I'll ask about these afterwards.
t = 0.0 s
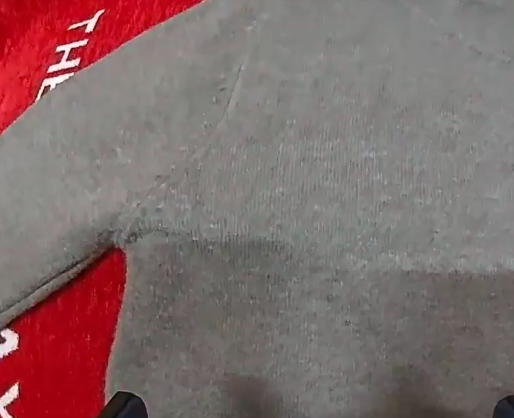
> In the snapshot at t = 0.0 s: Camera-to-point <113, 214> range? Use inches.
About 8.0 inches.
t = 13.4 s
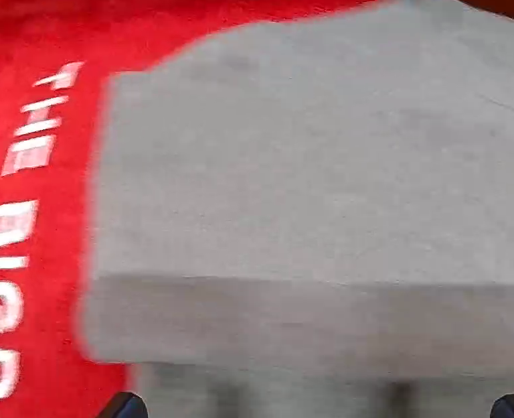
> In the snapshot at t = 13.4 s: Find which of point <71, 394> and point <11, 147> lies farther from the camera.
Point <11, 147>.
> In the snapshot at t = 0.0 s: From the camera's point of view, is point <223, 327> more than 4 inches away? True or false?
True.
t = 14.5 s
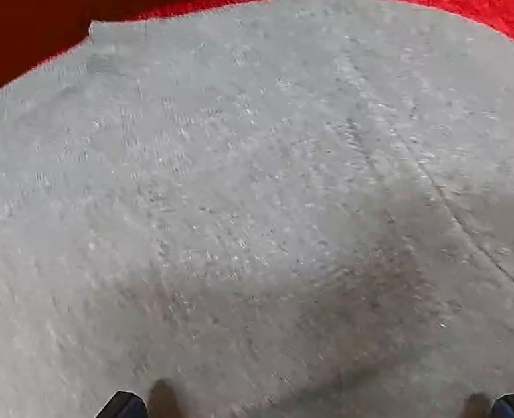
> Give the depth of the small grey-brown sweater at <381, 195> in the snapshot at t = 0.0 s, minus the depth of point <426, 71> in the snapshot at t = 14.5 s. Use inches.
1.9 inches.
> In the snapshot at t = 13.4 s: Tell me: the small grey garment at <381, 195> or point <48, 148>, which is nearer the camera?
The small grey garment at <381, 195>.
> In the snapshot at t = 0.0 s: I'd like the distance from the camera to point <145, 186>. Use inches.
About 8.0 inches.
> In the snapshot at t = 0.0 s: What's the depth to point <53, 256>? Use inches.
About 8.1 inches.
